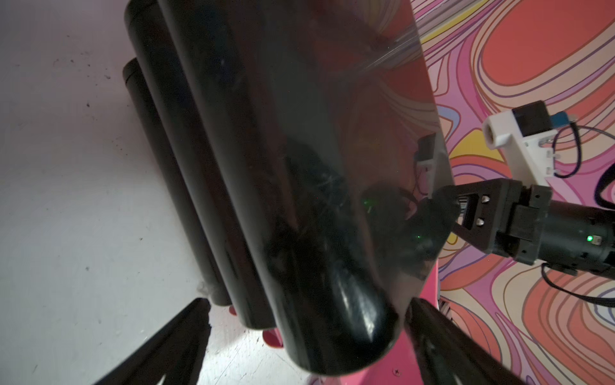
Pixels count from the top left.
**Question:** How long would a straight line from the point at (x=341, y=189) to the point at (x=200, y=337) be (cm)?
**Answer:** 8.4 cm.

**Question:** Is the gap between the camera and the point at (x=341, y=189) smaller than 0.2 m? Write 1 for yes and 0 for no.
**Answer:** 1

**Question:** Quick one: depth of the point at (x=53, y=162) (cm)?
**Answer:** 15.7 cm.

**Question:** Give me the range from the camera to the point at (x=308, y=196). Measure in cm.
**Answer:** 8.1 cm.

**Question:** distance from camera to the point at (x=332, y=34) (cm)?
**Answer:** 10.2 cm.

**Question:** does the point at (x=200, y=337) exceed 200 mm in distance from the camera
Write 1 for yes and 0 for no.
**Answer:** 0

